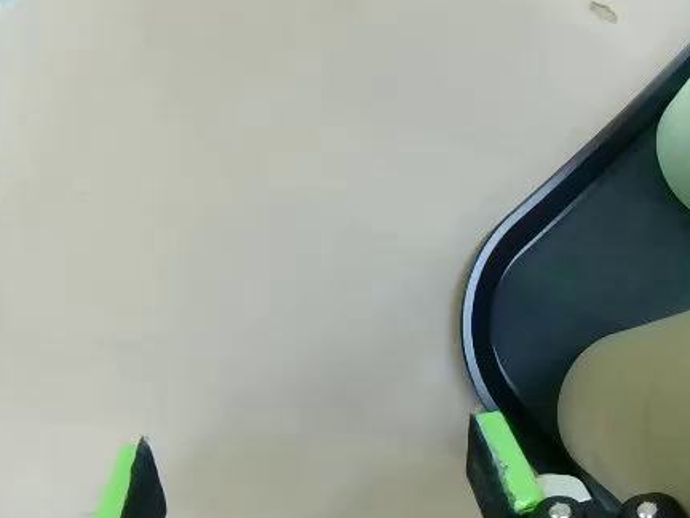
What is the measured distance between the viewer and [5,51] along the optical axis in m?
0.276

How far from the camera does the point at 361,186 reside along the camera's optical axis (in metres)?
0.251

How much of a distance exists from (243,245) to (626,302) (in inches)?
6.73

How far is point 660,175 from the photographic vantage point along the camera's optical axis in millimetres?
241

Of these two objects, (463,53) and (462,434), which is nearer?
(462,434)

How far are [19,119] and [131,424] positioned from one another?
0.170 metres

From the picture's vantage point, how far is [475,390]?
235 mm

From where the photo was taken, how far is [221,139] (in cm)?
25.8

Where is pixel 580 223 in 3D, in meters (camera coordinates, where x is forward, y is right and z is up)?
(0.240, 0.104, 0.015)

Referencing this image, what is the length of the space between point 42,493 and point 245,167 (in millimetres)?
187

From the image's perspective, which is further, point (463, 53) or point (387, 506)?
point (463, 53)

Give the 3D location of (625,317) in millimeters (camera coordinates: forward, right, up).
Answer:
(233, 123, -26)

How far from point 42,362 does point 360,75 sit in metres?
0.203

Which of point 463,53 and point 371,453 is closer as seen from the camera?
point 371,453

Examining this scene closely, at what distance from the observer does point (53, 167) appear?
0.263 metres

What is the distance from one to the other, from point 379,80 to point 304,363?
0.430ft

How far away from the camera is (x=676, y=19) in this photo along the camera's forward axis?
253 millimetres

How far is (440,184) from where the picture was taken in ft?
0.815

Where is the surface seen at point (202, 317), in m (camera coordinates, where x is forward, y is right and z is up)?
(0.247, -0.062, -0.026)

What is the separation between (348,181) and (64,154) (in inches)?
5.65

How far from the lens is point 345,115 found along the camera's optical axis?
256 mm
